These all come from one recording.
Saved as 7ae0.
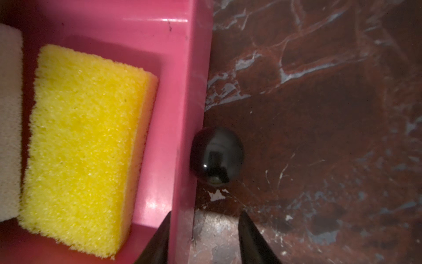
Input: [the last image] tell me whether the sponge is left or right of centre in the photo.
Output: left
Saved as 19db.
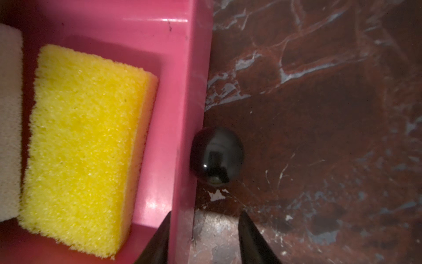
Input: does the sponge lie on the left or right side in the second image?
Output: left
